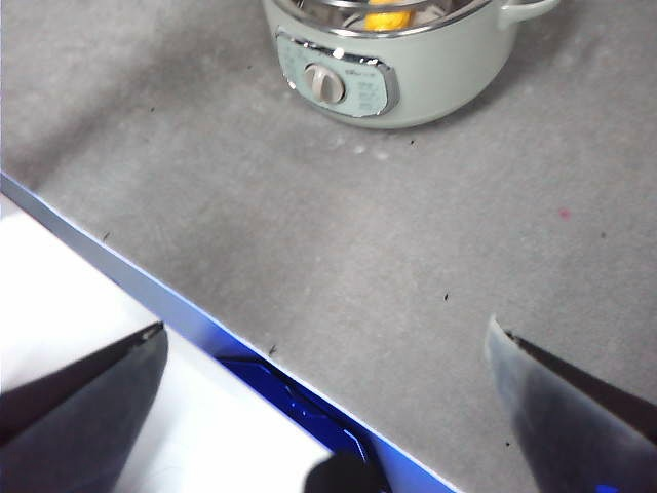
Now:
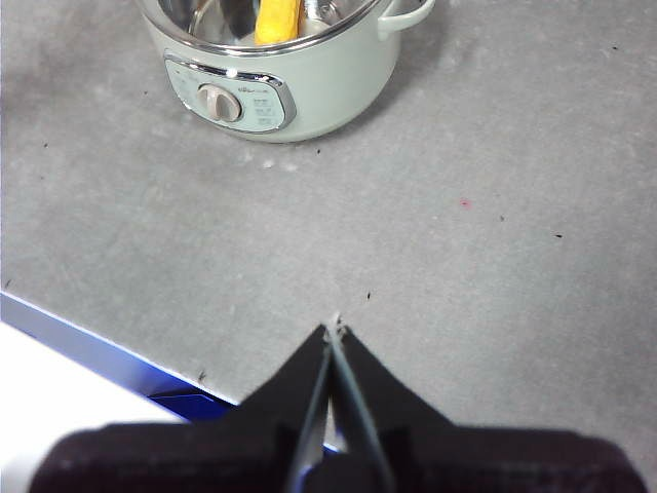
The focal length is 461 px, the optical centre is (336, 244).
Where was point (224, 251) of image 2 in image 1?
[306, 231]
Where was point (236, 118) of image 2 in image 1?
[338, 100]
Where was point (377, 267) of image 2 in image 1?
[458, 269]
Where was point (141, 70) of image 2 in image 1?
[247, 44]
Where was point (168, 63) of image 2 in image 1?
[279, 39]
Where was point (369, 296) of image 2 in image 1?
[446, 297]
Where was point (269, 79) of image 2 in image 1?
[378, 63]
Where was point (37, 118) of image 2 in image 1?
[147, 83]
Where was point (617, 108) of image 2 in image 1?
out of view
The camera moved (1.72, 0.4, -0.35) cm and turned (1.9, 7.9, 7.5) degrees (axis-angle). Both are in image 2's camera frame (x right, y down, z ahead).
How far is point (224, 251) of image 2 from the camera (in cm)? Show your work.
Match in image 1: (306, 231)
Lens distortion: small
Without the rotation = (306, 231) rotated by (-1.9, -7.9, -7.5) degrees = (241, 254)
Shift in x = 241 - 224 = 17 px
Pixels from centre = 241 - 336 = -95 px
Depth = (focal length * move right - pixels from centre * move ahead) / shift = (461 * 1.72 - (-95) * (-0.35)) / 17 = (792.92 - 33.25) / 17 = 759.67 / 17 = 44.7 cm
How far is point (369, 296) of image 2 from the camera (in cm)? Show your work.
Match in image 1: (446, 297)
Lens distortion: small
Without the rotation = (446, 297) rotated by (-1.9, -7.9, -7.5) degrees = (388, 301)
Shift in x = 388 - 369 = 19 px
Pixels from centre = 388 - 336 = 52 px
Depth = (focal length * move right - pixels from centre * move ahead) / shift = (461 * 1.72 - 52 * (-0.35)) / 19 = (792.92 - (-18.2)) / 19 = 811.12 / 19 = 42.7 cm
